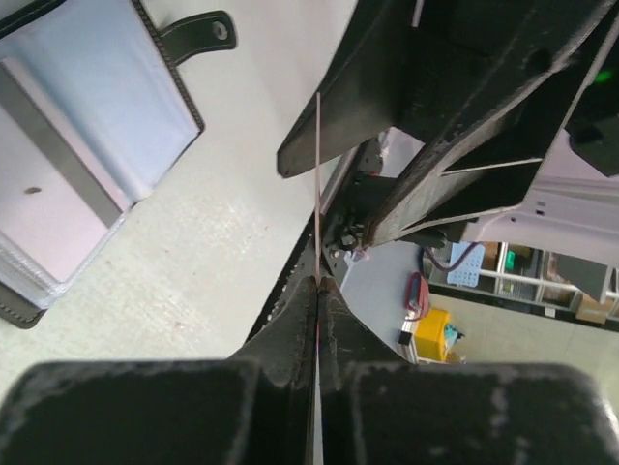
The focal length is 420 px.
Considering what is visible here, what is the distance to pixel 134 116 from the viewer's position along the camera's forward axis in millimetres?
226

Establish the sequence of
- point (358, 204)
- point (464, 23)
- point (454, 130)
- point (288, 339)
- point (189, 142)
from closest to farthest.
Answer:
point (288, 339)
point (454, 130)
point (464, 23)
point (189, 142)
point (358, 204)

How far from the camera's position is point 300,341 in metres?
0.086

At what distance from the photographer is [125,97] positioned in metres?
0.219

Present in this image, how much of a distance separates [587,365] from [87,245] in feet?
15.679

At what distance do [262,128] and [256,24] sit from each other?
0.078m

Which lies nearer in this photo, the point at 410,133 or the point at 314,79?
the point at 410,133

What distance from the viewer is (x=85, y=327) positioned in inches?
9.09

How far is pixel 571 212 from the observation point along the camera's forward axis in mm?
406

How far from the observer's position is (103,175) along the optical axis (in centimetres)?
21.4

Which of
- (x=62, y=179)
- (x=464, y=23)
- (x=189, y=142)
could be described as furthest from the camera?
(x=189, y=142)

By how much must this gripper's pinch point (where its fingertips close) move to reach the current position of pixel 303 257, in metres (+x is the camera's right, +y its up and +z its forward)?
(-0.009, -0.008, 0.294)

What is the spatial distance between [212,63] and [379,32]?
0.502 feet

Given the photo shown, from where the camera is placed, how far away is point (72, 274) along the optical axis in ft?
0.667

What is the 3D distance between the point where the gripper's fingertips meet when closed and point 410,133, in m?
0.107

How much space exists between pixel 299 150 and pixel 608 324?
181.38 inches

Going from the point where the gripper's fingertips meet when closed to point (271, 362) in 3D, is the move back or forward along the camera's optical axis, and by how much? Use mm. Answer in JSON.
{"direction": "back", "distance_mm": 75}

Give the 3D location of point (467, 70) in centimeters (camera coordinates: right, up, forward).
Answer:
(6.8, 6.9, 17.5)

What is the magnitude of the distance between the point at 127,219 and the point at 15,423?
0.230m

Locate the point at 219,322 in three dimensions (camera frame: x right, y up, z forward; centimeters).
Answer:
(-7.2, -7.2, 33.6)

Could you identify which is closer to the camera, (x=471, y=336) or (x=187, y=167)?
(x=187, y=167)

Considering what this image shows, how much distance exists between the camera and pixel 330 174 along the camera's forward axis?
18.74 inches

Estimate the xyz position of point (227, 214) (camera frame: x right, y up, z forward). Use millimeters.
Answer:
(-63, 14, 326)

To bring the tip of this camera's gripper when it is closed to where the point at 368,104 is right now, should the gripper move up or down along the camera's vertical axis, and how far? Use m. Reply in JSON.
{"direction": "up", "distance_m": 0.078}

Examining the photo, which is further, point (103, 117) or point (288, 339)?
point (103, 117)

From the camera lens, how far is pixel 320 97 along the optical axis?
0.172 metres
